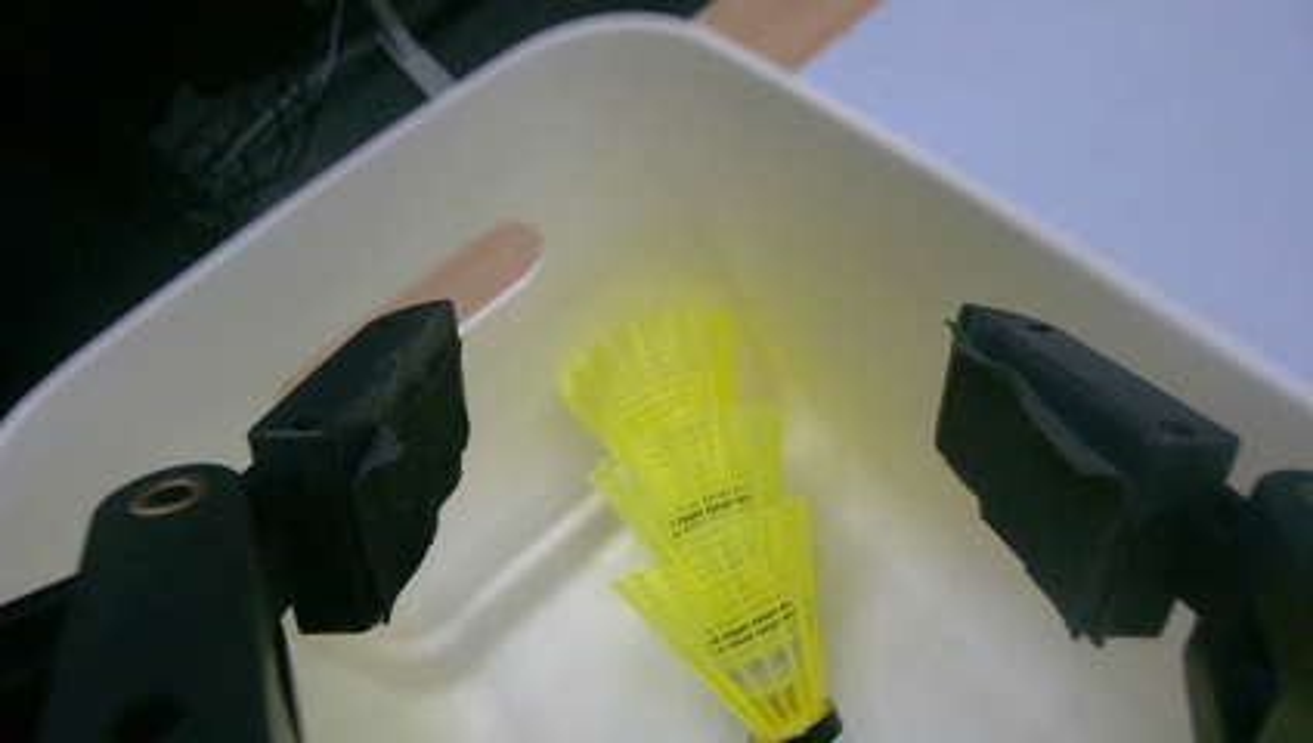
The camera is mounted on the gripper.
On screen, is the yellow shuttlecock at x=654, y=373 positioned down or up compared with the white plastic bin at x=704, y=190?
down

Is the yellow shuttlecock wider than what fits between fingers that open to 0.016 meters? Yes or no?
yes

